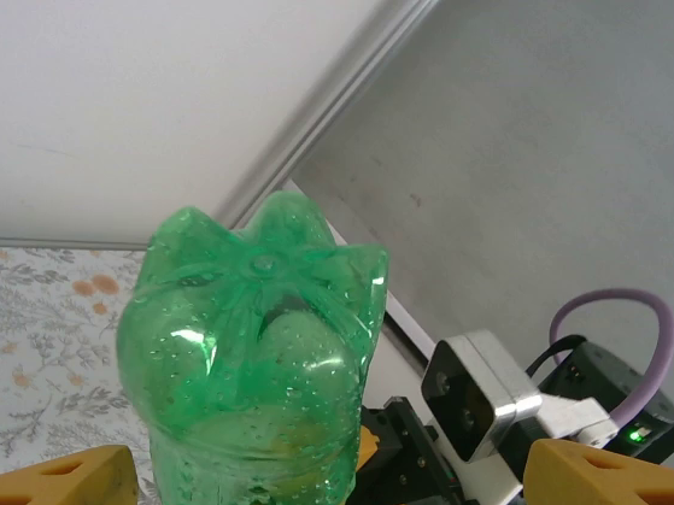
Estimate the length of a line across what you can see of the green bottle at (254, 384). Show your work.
Actual span ≈ 4.8 cm
Endpoints: (120, 360), (360, 403)
Apparent span = sqrt((360 - 120)^2 + (403 - 360)^2) = 244 px
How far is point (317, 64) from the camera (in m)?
0.838
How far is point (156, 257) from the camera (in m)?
0.097
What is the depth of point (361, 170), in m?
0.906
